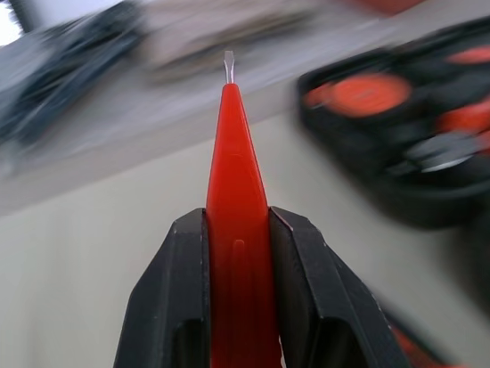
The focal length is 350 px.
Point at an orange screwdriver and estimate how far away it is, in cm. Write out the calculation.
Pixel: (234, 210)
Endpoints: (208, 229), (268, 228)
Span in the image = √((268 - 208)² + (229 - 228)²) = 60 px
Real span ≈ 1.5 cm
Depth = focal length · real span / span in the image = 350 · 1.5 / 60 = 8.8 cm
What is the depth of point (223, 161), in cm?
9.8
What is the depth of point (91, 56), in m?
0.32
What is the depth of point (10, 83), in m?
0.30
